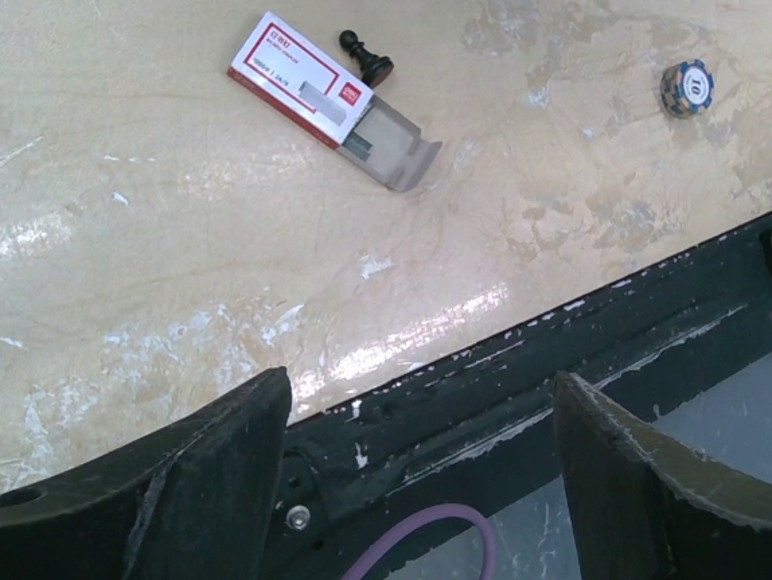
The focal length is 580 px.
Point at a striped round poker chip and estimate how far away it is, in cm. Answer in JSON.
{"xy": [687, 78], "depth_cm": 42.8}
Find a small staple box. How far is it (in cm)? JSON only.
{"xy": [279, 67], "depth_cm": 29.9}
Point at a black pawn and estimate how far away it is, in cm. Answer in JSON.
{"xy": [374, 63], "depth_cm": 32.0}
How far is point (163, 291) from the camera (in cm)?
29.3
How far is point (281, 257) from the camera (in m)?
0.32
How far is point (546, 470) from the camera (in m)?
0.40
